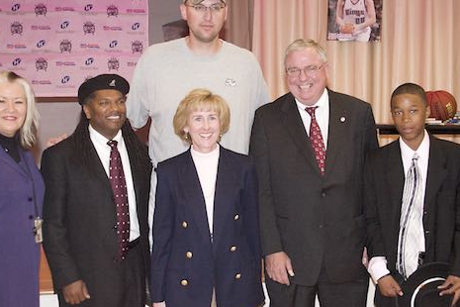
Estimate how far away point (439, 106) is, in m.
5.074
